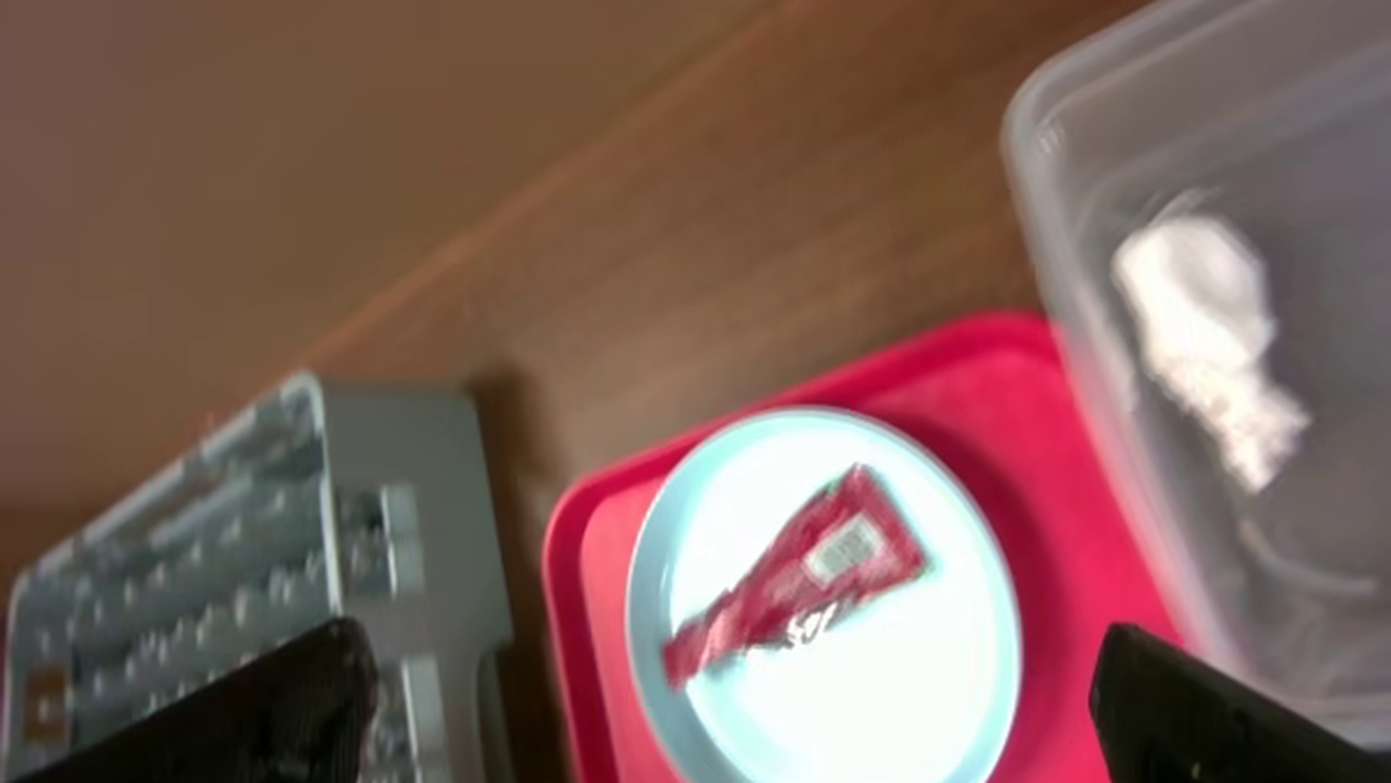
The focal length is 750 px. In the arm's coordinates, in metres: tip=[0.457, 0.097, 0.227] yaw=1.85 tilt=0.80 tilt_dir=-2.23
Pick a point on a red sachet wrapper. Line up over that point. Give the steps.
Red sachet wrapper: pixel (844, 553)
Where the gripper would land: (1046, 567)
Gap right in the picture ≈ -0.079 m
Gap up in the picture ≈ 0.004 m
Picture right, in the arm's axes = (cos(yaw), sin(yaw)) = (cos(1.85), sin(1.85)) = (-0.276, 0.961)
Picture up, in the arm's axes = (-sin(yaw), cos(yaw)) = (-0.961, -0.276)
Move = gap right · picture right + gap up · picture up = -0.079 · (-0.276, 0.961) + 0.004 · (-0.961, -0.276) = (0.018, -0.077) m
Target = tip + move = (0.457, 0.097) + (0.018, -0.077) = (0.475, 0.020) m
Length of the move = √(0.018² + (-0.077)²) = 0.079 m
Already lined up (within 0.02 m)? 0.079 ≥ 0.02, so no
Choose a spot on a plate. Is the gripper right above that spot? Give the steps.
Plate: pixel (865, 714)
Where the gripper would land: (1046, 567)
Gap right in the picture ≈ -0.075 m
Gap up in the picture ≈ -0.063 m
Picture right, in the arm's axes = (cos(yaw), sin(yaw)) = (cos(1.85), sin(1.85)) = (-0.276, 0.961)
Picture up, in the arm's axes = (-sin(yaw), cos(yaw)) = (-0.961, -0.276)
Move = gap right · picture right + gap up · picture up = -0.075 · (-0.276, 0.961) + (-0.063) · (-0.961, -0.276) = (0.081, -0.055) m
Target = tip + move = (0.457, 0.097) + (0.081, -0.055) = (0.538, 0.042) m
Length of the move = √(0.081² + (-0.055)²) = 0.098 m
Lined up (within 0.02 m)? 0.098 ≥ 0.02, so no
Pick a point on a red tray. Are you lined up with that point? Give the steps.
Red tray: pixel (966, 386)
Where the gripper would land: (1046, 567)
Gap right in the picture ≈ -0.026 m
Gap up in the picture ≈ 0.073 m
Picture right, in the arm's axes = (cos(yaw), sin(yaw)) = (cos(1.85), sin(1.85)) = (-0.276, 0.961)
Picture up, in the arm's axes = (-sin(yaw), cos(yaw)) = (-0.961, -0.276)
Move = gap right · picture right + gap up · picture up = -0.026 · (-0.276, 0.961) + 0.073 · (-0.961, -0.276) = (-0.063, -0.045) m
Target = tip + move = (0.457, 0.097) + (-0.063, -0.045) = (0.394, 0.052) m
Length of the move = √((-0.063)² + (-0.045)²) = 0.077 m
Lined up (within 0.02 m)? 0.077 ≥ 0.02, so no
